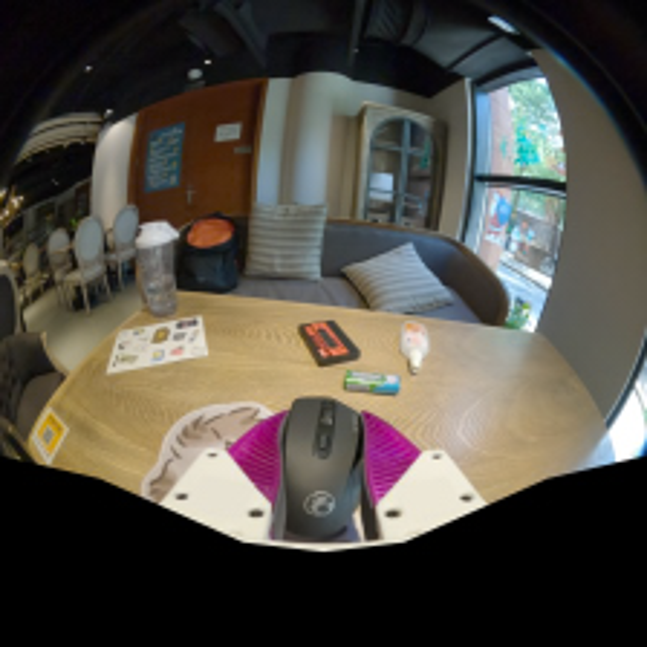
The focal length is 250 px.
From the viewpoint of this photo, point [411, 171] is 202.5 centimeters away.
In this photo, of point [151, 200] and point [431, 501], the more distant one is point [151, 200].
In this image, the depth of point [446, 469] is roughly 8.5 centimeters.
Point [478, 171] is at a depth of 152.8 centimeters.
A string stretched from point [446, 469] to point [223, 495] would measure 9.0 centimeters.
Between point [223, 495] and point [154, 480], the one that lies farther from the camera is point [154, 480].
Measured point to point, point [431, 501] and point [154, 480] are 29.8 centimeters apart.
